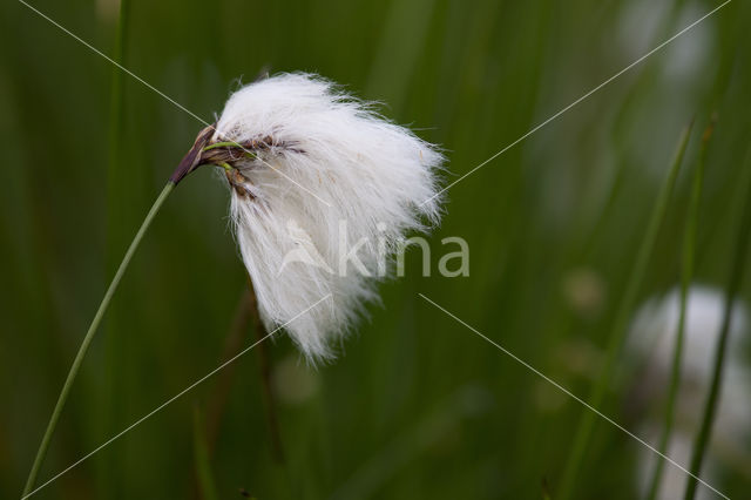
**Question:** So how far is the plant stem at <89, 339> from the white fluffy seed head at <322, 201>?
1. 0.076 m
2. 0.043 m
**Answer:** 2.

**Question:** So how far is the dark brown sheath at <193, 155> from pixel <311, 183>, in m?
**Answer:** 0.019 m

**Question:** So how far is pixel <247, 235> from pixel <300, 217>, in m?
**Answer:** 0.009 m

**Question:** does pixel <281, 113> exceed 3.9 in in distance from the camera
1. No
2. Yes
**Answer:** 2.

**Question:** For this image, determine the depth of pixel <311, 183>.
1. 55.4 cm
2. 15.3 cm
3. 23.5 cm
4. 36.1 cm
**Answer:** 2.

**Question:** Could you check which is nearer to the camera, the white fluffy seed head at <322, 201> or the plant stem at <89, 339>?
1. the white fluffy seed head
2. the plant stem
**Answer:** 2.

